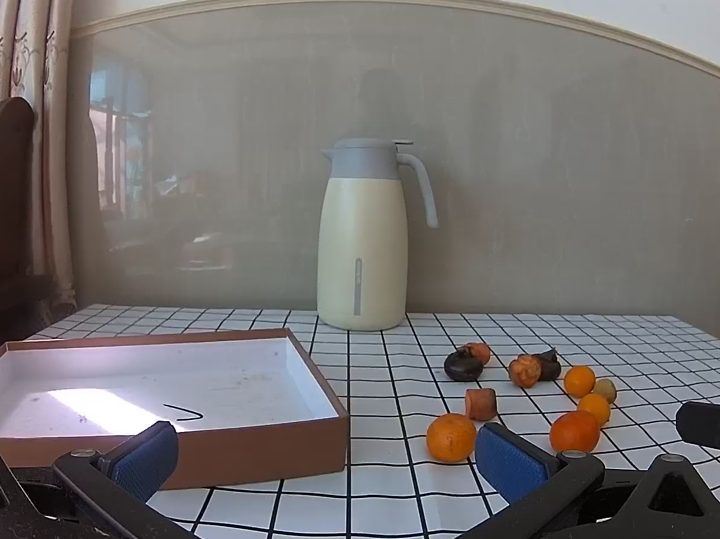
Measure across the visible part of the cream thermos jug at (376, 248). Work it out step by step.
Actual size ≈ 27.0 cm
Endpoints: (374, 329), (381, 139)
Apparent size = √((381 - 374)² + (329 - 139)²) = 190 px
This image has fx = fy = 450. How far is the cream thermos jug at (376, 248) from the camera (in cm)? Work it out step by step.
Distance = focal length · actual size / apparent size = 450 · 27.0 / 190 = 63.9 cm
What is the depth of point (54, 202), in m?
0.719
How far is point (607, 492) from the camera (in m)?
0.079
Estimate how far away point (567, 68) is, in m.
0.650
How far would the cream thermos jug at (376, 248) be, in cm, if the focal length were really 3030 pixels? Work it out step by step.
Distance = focal length · actual size / apparent size = 3030 · 27.0 / 190 = 430.6 cm
